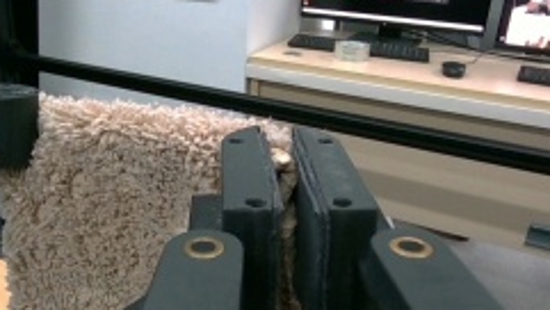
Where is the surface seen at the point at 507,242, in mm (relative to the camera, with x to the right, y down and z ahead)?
(615, 233, 1385)

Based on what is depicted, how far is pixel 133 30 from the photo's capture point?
5.047 ft

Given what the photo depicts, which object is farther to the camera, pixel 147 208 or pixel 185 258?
pixel 147 208

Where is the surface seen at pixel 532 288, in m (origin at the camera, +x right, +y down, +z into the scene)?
(0.867, 0.450, 1.771)

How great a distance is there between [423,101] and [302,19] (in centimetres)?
69.2

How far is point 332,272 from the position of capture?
0.263 ft

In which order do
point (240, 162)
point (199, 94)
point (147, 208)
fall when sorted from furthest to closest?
point (199, 94) → point (147, 208) → point (240, 162)

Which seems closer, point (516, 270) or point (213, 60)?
point (213, 60)

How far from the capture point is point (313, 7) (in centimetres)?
174.3

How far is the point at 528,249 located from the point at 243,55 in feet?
3.05

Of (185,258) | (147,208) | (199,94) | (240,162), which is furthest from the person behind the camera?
(199,94)

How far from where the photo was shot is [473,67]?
4.884 ft

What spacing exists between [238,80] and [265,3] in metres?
0.25

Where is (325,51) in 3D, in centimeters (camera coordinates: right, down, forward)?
(15.5, -32.9, 157.5)

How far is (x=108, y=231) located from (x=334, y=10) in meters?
1.67

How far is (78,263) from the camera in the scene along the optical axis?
0.16m

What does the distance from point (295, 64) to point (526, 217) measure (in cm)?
72.5

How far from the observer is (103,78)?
1296 millimetres

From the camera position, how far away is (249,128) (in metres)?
0.12

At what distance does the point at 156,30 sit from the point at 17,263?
1.44 meters

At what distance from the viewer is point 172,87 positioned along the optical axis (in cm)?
121.7

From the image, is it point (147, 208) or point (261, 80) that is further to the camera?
point (261, 80)

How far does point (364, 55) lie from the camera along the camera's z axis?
1.47 metres
